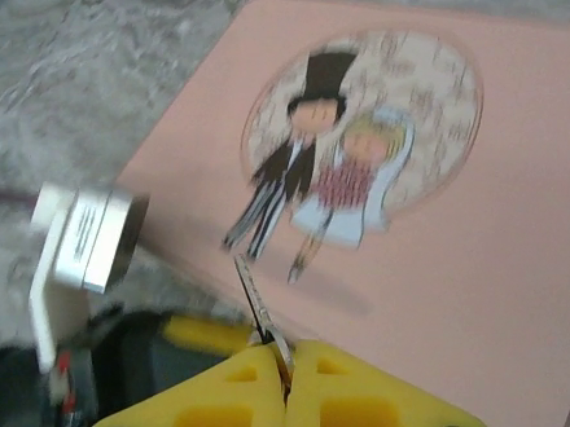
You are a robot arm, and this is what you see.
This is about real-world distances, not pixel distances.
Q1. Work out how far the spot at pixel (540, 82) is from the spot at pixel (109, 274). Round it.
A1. roughly 8 inches

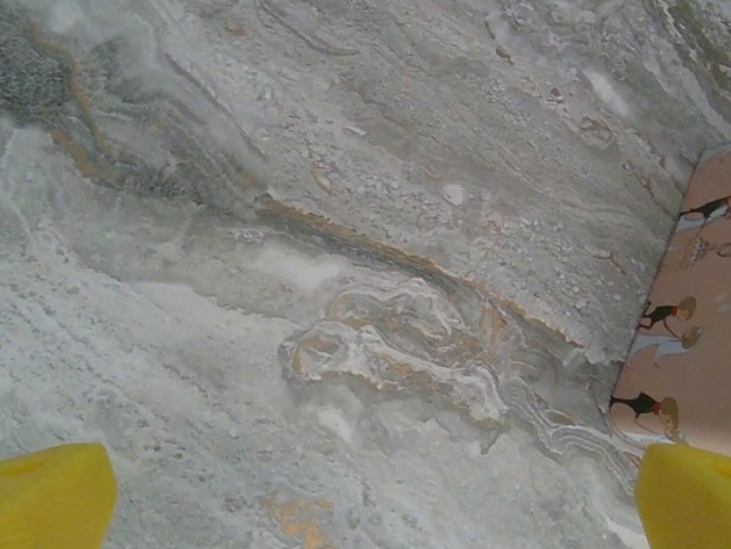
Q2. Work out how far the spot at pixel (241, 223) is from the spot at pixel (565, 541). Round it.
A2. roughly 8 inches

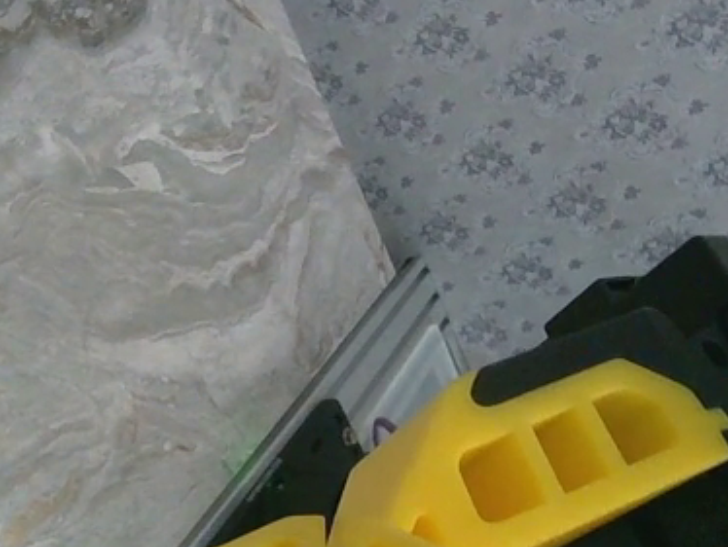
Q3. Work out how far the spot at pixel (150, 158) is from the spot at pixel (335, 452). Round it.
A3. roughly 10 inches

